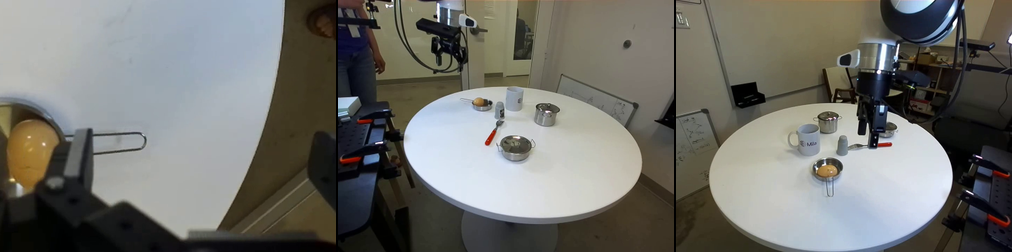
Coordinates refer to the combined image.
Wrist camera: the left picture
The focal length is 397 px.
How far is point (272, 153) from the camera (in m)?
1.310
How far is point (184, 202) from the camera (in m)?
0.400
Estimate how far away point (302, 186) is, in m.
1.296
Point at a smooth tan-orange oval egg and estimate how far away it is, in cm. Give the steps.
Position in the image: (29, 150)
Edges: (14, 180), (42, 121)
Size in the image = sqrt((42 - 14)^2 + (180 - 121)^2) = 65 px
Physical size ≈ 5.4 cm
Depth = focal length * physical size / size in the image = 397 * 5.4 / 65 = 33.0 cm
